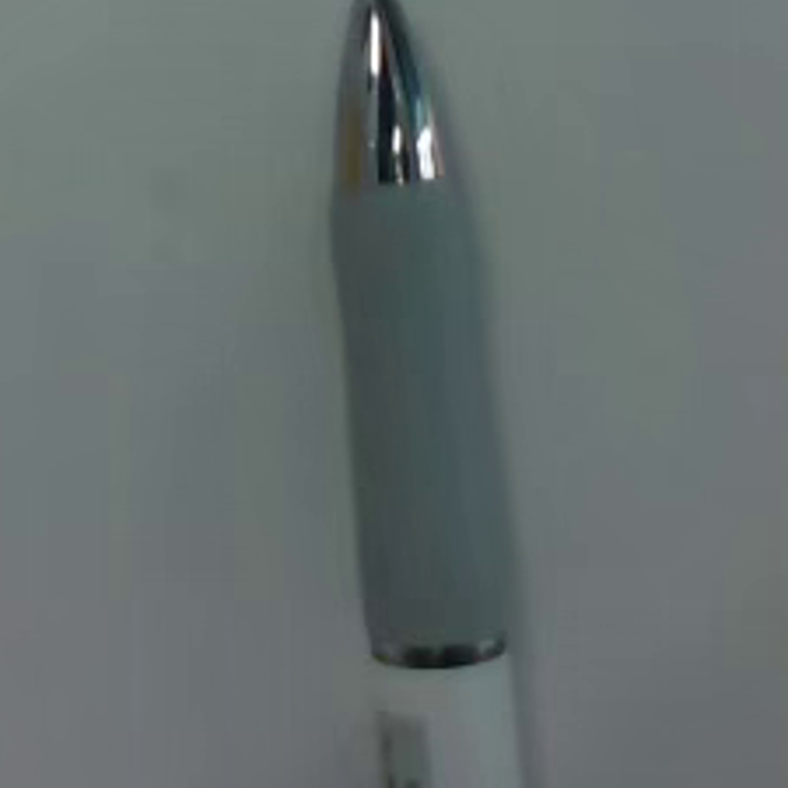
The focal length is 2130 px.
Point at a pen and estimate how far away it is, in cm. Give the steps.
Pixel: (425, 418)
Edge pixels: (355, 470), (498, 458)
Span in the image = sqrt((498 - 355)**2 + (470 - 458)**2) = 144 px
True span ~ 1.2 cm
Distance from the camera = focal length * true span / span in the image = 2130 * 1.2 / 144 = 17.8 cm
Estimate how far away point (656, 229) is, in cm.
18.6
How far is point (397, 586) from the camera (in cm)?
18.5
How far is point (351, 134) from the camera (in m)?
0.186
